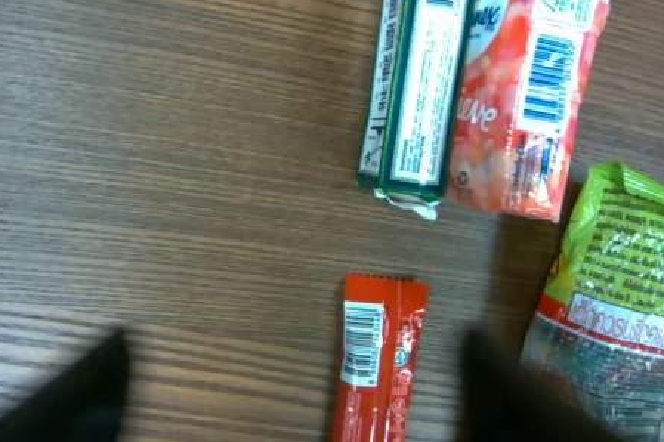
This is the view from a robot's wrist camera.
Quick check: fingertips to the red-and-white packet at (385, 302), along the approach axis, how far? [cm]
8.0

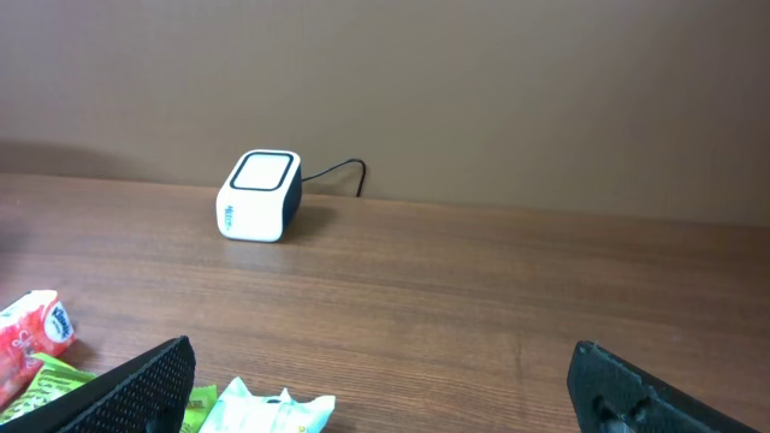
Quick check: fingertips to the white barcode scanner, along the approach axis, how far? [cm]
38.5

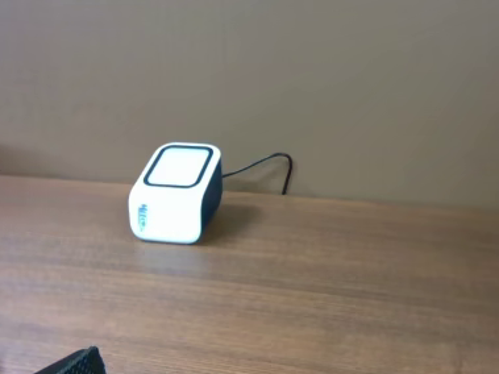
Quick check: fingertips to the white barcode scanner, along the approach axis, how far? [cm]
38.5

